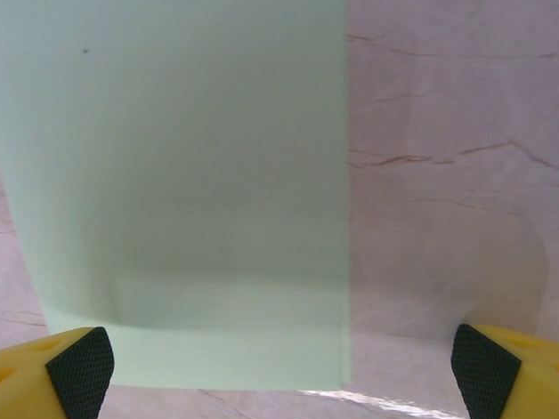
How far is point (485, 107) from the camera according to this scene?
0.074 meters

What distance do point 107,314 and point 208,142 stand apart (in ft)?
0.220

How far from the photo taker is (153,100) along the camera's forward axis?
8.6cm

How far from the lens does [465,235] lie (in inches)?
3.28

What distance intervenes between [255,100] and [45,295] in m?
0.094

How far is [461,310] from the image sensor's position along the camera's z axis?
3.53 inches

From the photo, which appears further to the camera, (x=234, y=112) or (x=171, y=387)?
(x=171, y=387)

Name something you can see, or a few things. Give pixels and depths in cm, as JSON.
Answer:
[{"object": "pale marbled tabletop", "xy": [440, 175], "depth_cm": 8.0}]

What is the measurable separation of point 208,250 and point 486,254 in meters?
0.071

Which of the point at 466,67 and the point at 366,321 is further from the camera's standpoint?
the point at 366,321

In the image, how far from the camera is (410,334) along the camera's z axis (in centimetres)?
9.4

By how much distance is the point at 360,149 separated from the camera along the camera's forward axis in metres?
0.081

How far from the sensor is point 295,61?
78 millimetres

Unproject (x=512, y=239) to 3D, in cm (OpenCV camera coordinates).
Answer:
(5.5, 0.7, 8.2)

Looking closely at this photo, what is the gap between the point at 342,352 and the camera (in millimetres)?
100

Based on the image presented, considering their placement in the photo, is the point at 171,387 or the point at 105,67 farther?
the point at 171,387

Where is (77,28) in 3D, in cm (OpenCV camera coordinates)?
(-4.9, -4.4, 8.3)
